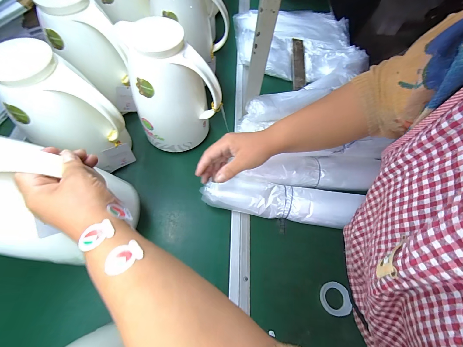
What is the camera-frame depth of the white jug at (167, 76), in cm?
46.4
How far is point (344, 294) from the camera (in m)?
0.42
